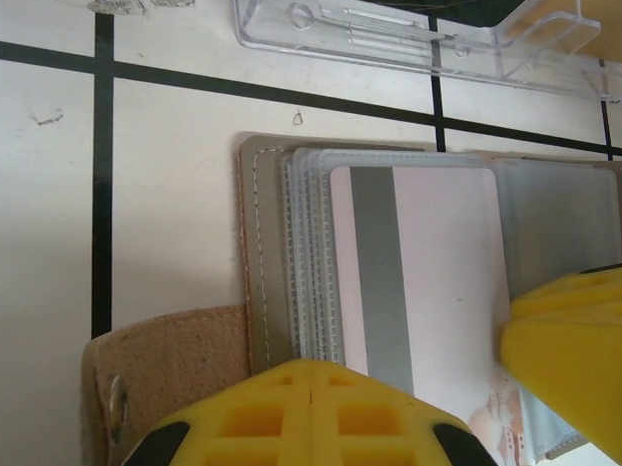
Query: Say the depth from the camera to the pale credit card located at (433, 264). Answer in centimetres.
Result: Around 11.0 cm.
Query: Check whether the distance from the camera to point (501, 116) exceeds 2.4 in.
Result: yes
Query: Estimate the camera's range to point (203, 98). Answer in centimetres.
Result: 9.7 cm, roughly.
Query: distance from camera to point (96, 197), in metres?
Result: Around 0.084 m.
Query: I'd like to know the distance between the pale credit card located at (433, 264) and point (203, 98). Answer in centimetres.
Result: They're about 7.5 cm apart.
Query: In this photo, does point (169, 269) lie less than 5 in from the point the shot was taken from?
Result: yes
